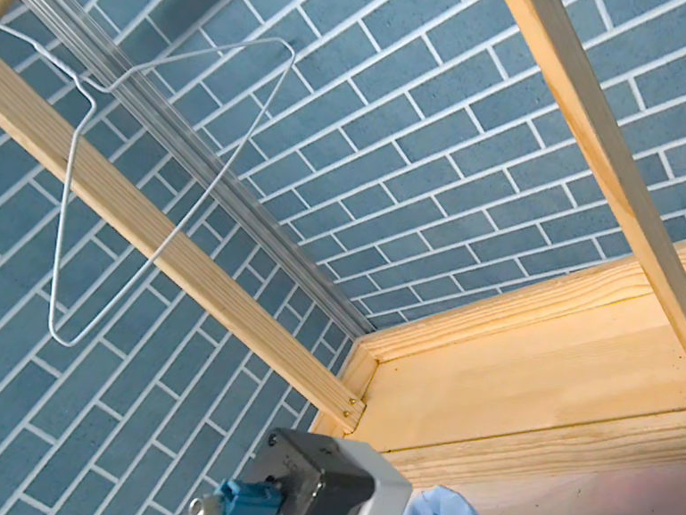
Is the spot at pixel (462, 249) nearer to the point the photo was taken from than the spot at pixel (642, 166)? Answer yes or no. No
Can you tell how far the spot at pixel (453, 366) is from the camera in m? 0.807 m
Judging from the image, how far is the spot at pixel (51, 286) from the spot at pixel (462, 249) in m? 0.508 m
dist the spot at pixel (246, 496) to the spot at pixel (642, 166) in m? 0.585 m
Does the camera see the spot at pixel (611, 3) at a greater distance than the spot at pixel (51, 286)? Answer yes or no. No
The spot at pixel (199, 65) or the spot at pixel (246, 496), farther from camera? The spot at pixel (199, 65)
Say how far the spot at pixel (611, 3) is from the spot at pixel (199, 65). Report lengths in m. 0.532 m
